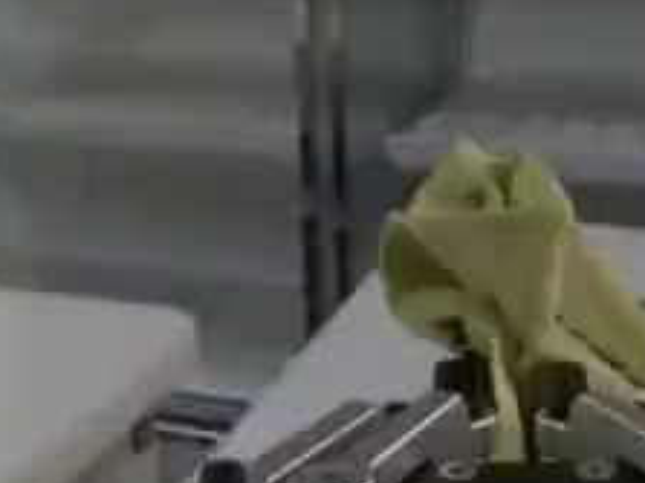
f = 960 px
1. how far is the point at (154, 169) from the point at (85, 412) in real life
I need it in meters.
Roughly 1.27 m in a straight line.
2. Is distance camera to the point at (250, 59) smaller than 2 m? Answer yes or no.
yes
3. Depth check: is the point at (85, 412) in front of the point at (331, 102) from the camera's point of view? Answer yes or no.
yes
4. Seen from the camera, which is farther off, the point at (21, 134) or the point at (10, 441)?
The point at (21, 134) is the more distant one.
